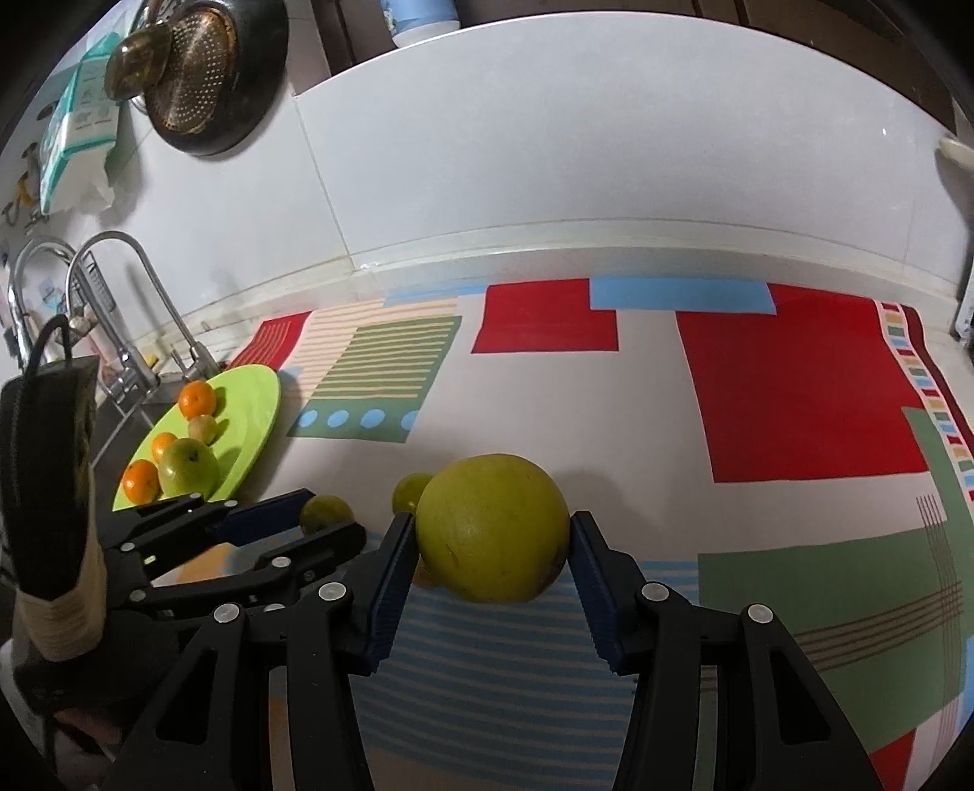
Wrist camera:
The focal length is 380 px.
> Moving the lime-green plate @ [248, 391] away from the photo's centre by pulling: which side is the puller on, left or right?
left
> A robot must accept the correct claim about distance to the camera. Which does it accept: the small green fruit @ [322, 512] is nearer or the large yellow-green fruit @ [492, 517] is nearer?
the large yellow-green fruit is nearer
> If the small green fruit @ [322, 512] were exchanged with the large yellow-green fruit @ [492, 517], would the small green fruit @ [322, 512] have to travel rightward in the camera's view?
yes
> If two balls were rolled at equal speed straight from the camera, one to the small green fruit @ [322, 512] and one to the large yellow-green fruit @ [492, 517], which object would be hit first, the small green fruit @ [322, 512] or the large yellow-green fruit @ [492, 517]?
the large yellow-green fruit
